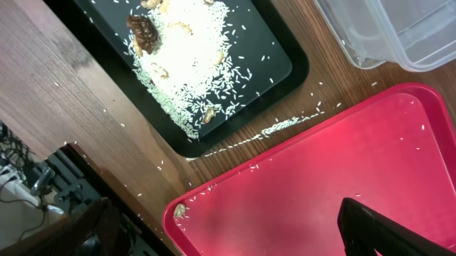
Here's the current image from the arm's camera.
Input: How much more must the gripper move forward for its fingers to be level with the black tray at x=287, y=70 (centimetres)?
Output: Close to 21.7cm.
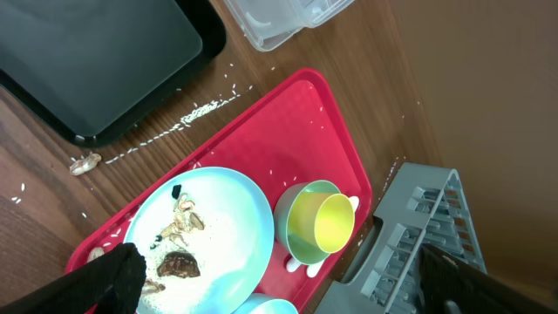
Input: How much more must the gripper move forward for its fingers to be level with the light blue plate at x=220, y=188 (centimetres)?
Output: Close to 21.6cm.
